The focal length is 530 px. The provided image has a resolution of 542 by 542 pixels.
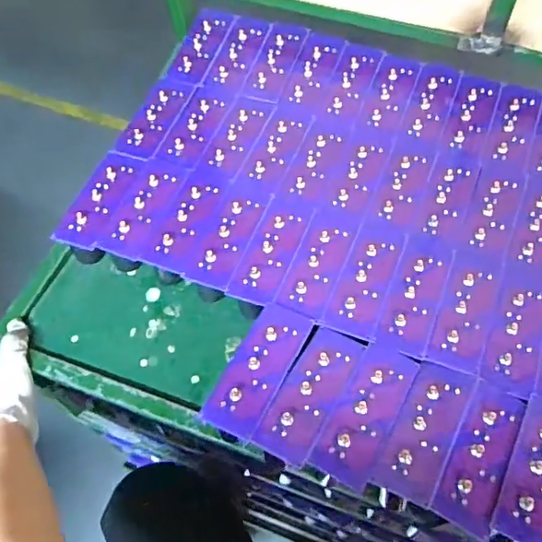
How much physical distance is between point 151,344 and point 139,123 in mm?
288

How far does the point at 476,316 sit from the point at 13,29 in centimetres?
261.2

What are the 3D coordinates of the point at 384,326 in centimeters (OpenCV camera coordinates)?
(11.6, 5.7, 53.8)

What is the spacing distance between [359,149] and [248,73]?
0.196 m

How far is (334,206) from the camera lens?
62.1 cm

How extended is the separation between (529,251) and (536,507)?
0.273 m

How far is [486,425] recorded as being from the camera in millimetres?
479

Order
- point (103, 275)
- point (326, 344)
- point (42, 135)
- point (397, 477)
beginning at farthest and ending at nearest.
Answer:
point (42, 135)
point (103, 275)
point (326, 344)
point (397, 477)

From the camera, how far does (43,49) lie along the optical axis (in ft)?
8.109

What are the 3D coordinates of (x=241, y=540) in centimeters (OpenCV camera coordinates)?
(-3.5, 31.4, 61.5)

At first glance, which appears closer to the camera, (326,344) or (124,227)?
(326,344)

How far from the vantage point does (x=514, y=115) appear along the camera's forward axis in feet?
2.201

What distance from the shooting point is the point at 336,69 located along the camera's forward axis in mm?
724

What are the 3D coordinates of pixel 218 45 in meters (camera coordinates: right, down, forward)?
(-0.072, -0.312, 0.756)

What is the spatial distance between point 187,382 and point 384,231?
273 millimetres

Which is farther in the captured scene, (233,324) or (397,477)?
(233,324)

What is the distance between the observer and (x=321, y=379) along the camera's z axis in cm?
50.8

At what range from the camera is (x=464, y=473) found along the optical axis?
0.450 m

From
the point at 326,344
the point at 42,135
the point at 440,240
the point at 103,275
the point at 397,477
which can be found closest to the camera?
the point at 397,477

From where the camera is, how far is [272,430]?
0.480 metres

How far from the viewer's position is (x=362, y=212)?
615 mm

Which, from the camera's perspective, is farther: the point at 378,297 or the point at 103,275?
the point at 103,275

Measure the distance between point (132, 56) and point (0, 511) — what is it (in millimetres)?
2397
